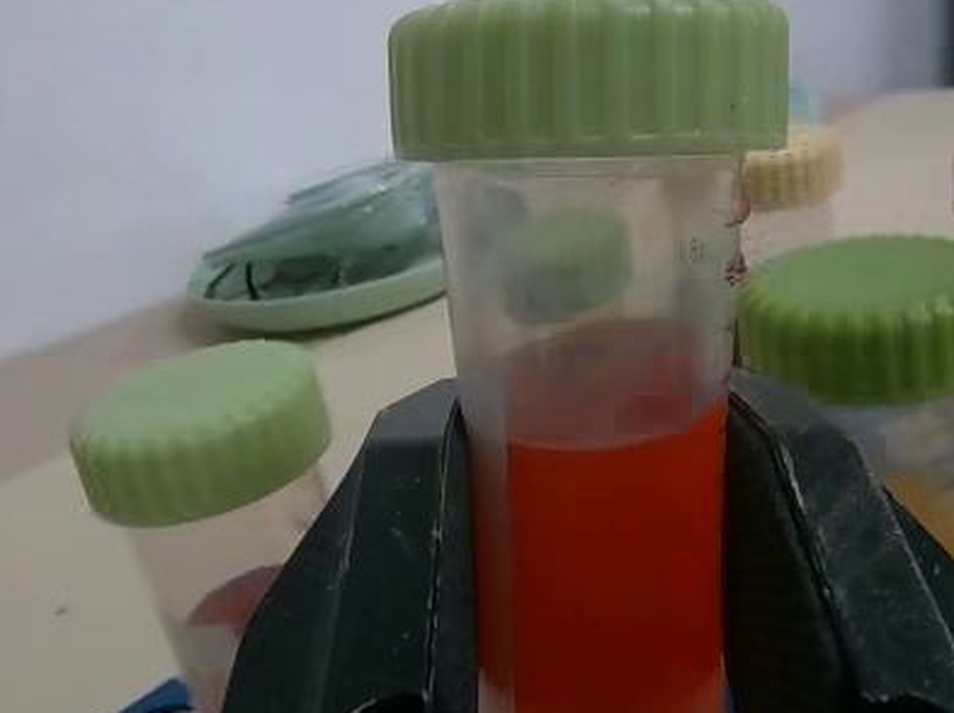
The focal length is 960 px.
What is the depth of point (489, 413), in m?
0.08
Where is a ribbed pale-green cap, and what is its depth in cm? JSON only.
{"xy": [634, 69], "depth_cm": 6.7}
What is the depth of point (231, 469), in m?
0.12
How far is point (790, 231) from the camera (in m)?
0.21
